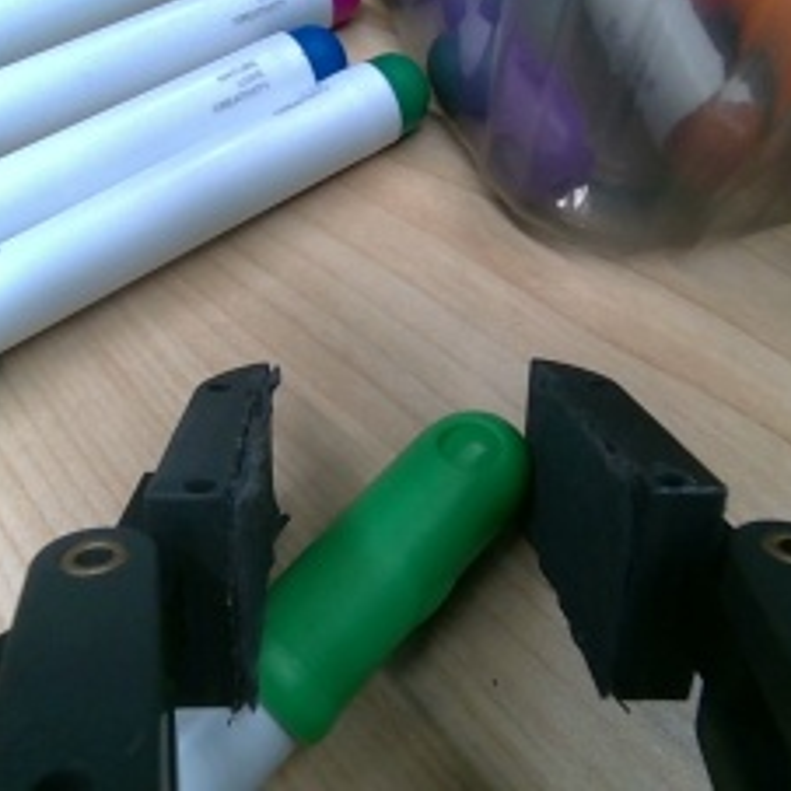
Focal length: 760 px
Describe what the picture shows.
Two black gripper jaws are open around a green-capped marker on a light wooden surface, with a row of white markers and a clear container of colorful items behind it.
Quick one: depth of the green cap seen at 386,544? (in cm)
9.4
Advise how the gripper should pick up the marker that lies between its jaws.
Turn the jaws so they close across the marker's narrow width, then squeeze gently and lift.
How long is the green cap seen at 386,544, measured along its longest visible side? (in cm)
3.9
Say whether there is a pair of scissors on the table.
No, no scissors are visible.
